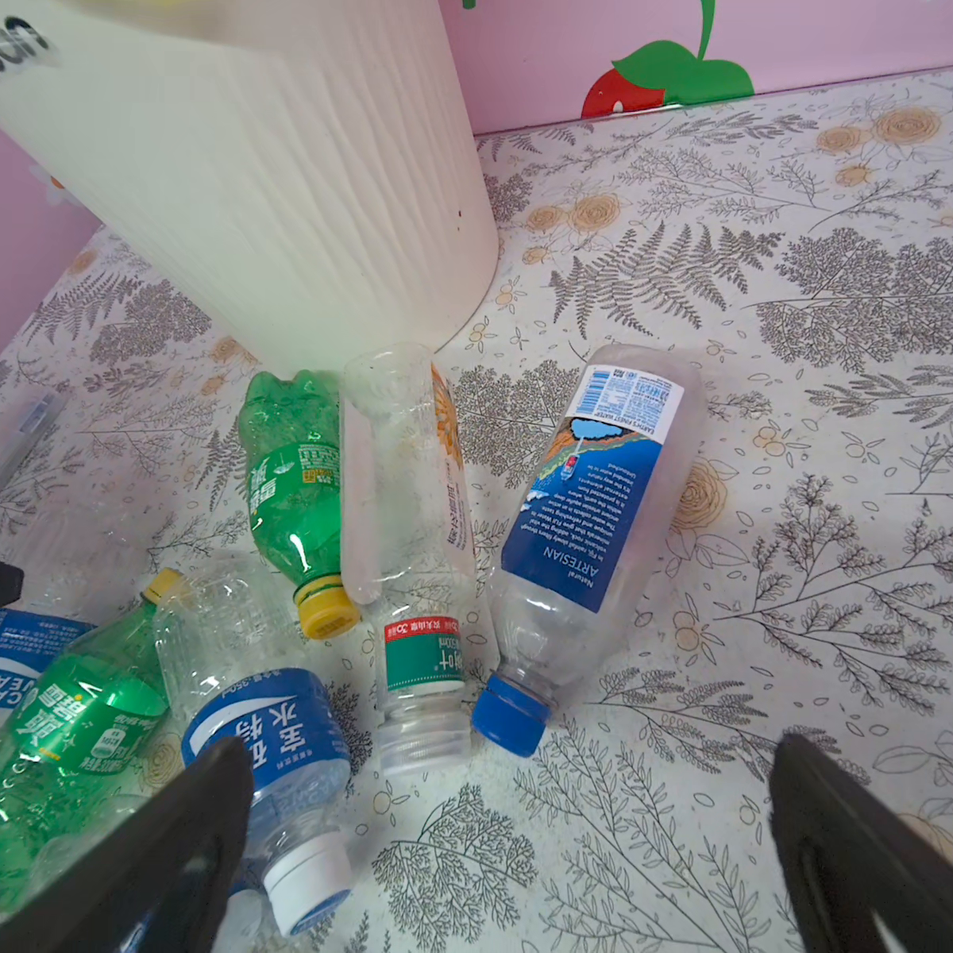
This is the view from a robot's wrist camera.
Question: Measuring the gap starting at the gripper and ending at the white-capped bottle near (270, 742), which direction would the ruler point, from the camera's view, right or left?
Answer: left

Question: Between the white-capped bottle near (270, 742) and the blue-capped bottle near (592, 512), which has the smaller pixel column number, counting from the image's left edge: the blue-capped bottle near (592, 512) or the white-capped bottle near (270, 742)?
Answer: the white-capped bottle

